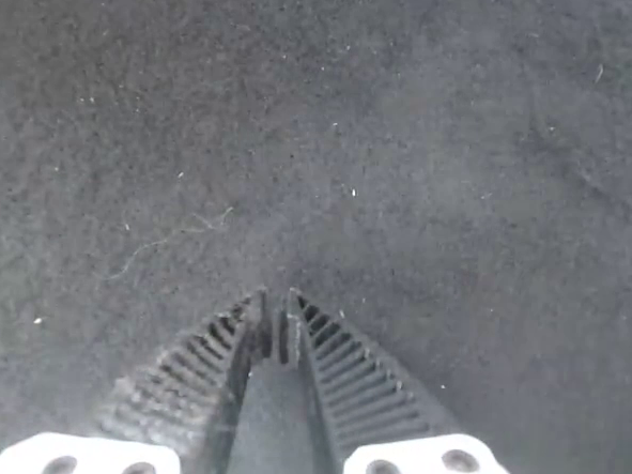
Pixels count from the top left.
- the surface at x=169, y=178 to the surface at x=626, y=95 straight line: 0.132 m.
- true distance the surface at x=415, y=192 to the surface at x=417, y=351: 0.045 m.
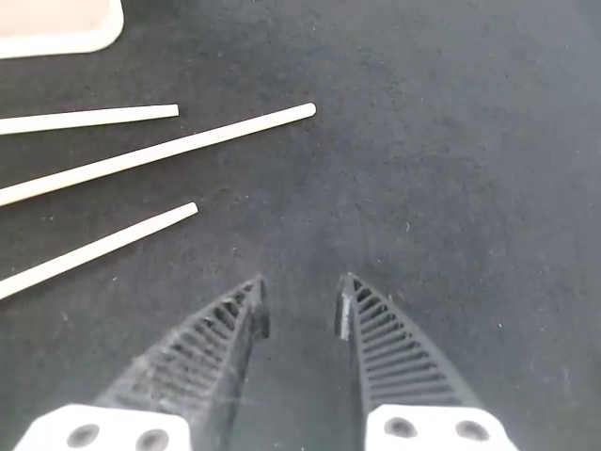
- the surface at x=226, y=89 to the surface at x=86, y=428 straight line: 0.151 m.
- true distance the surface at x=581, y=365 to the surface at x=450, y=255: 0.073 m.
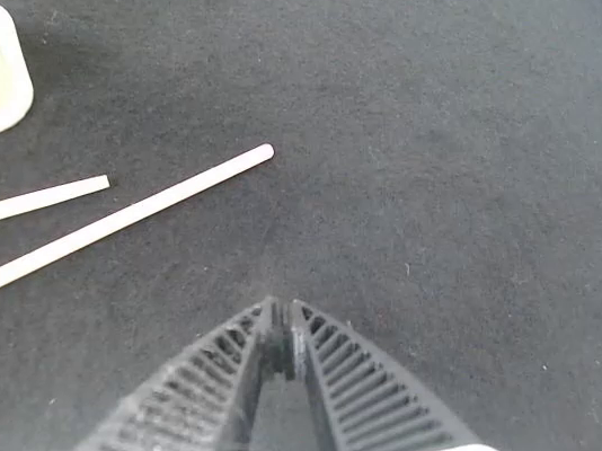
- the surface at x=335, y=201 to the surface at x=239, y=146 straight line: 0.043 m.
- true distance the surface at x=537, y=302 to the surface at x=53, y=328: 0.165 m.
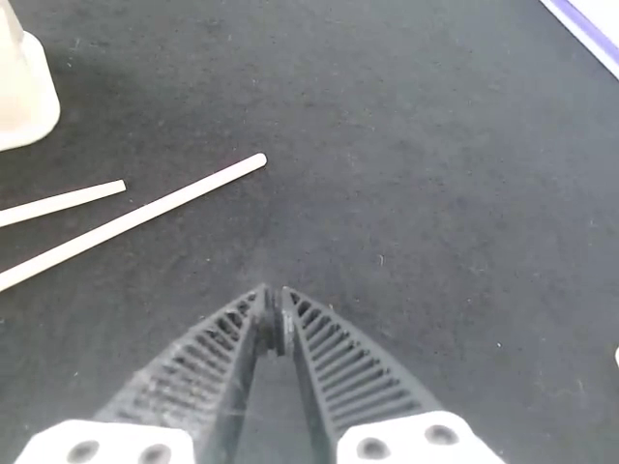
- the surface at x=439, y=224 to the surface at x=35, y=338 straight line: 0.166 m.
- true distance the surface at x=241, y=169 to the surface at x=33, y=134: 0.090 m.
